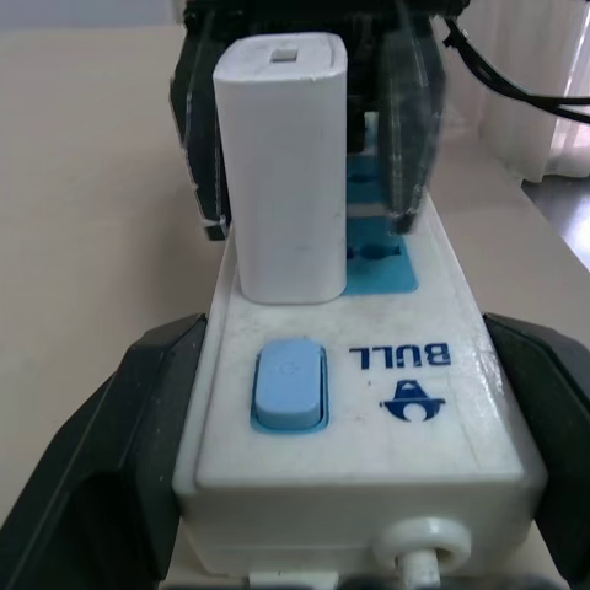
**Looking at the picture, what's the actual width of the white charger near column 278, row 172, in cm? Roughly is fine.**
2 cm

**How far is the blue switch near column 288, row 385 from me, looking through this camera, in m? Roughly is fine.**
0.08 m

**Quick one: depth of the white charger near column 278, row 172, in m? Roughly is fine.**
0.09 m

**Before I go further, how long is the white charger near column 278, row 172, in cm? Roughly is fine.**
5 cm

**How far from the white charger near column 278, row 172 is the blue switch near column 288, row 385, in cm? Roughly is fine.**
4 cm

